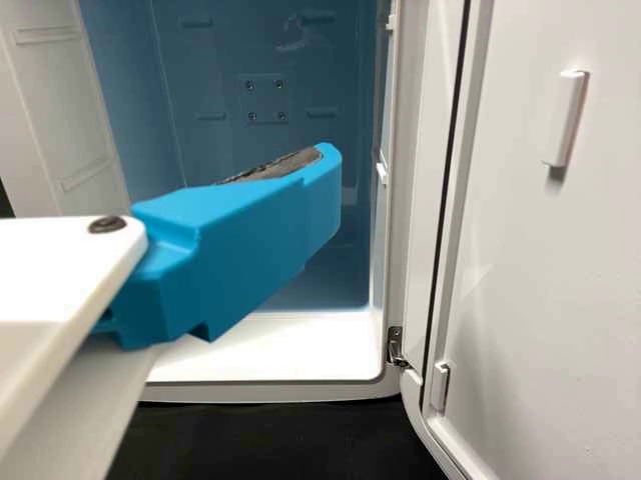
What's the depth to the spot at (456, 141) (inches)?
The camera is 8.4 in from the spot at (456, 141).
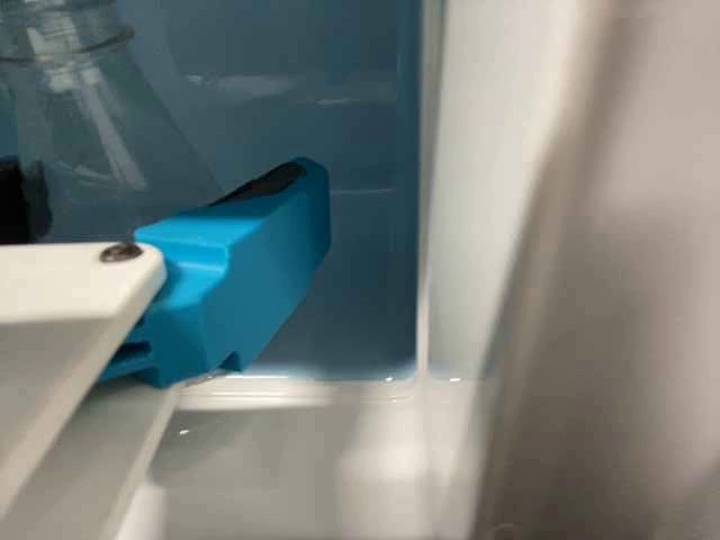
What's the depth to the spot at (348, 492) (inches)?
The camera is 5.8 in from the spot at (348, 492).
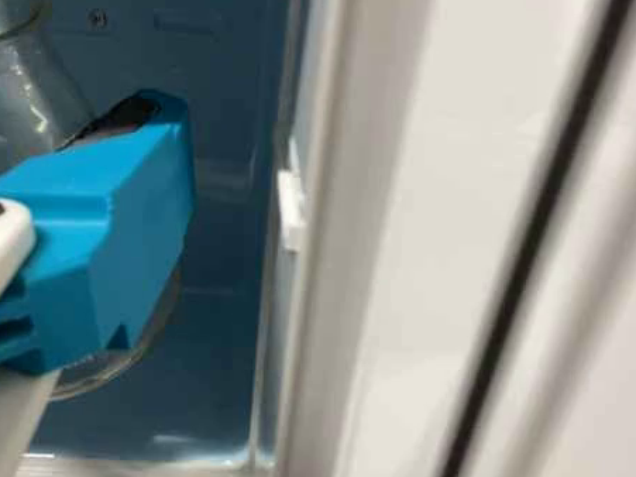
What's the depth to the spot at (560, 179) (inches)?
The camera is 3.1 in from the spot at (560, 179).
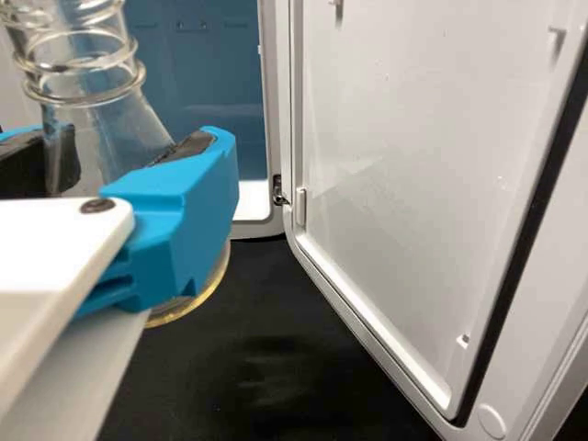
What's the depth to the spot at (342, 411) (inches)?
The camera is 10.3 in from the spot at (342, 411).
